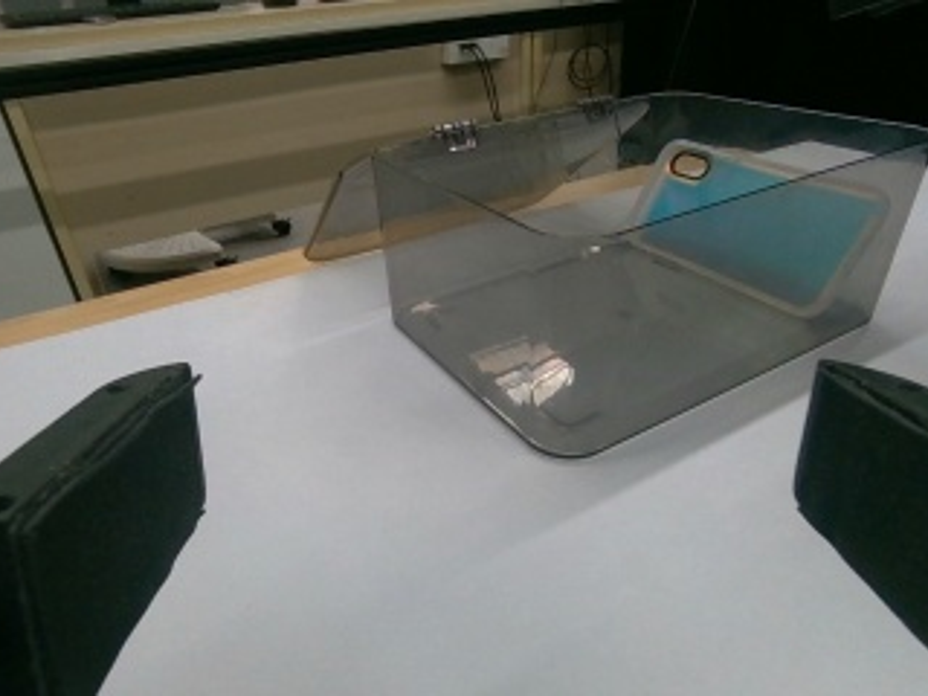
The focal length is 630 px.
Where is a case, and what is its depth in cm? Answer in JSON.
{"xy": [639, 242], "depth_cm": 21.5}
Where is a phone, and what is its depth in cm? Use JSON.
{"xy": [752, 224], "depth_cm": 24.1}
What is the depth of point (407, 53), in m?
1.439
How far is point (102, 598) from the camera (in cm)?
6.8
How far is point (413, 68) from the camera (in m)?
1.464
